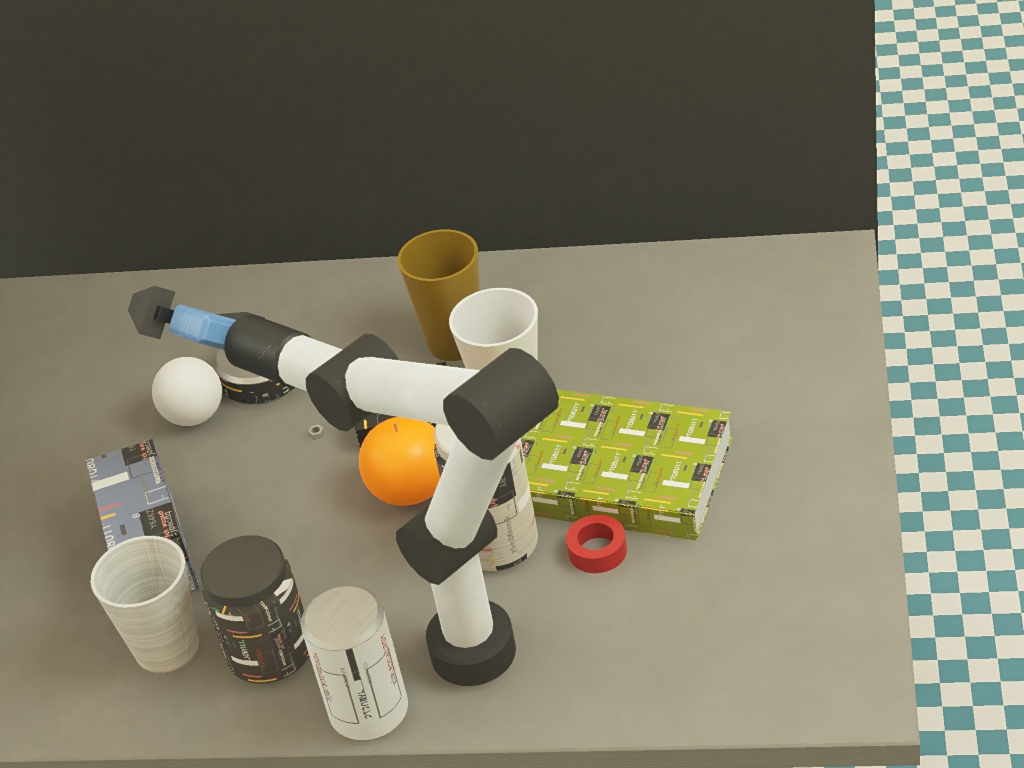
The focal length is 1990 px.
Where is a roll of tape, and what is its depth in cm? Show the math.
Location: (600, 556)
Opposite edges: (567, 544), (626, 544)
Size in the image = 626 - 567 = 59 px
Physical size ≈ 5.1 cm
Depth = focal length × physical size / size in the image = 1990 × 5.1 / 59 = 172.0 cm
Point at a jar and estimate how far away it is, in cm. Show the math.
Location: (255, 608)
Opposite edges: (232, 538), (279, 679)
Size in the image = √((279 - 232)² + (679 - 538)²) = 149 px
Physical size ≈ 12.7 cm
Depth = focal length × physical size / size in the image = 1990 × 12.7 / 149 = 169.6 cm
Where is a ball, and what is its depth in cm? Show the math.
Location: (186, 391)
Opposite edges: (152, 391), (221, 391)
Size in the image = 221 - 152 = 69 px
Physical size ≈ 6.5 cm
Depth = focal length × physical size / size in the image = 1990 × 6.5 / 69 = 187.5 cm
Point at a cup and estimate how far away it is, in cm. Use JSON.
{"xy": [439, 283], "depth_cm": 187.2}
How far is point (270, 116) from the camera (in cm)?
215.2
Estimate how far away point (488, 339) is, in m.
1.90
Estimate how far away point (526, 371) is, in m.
1.37
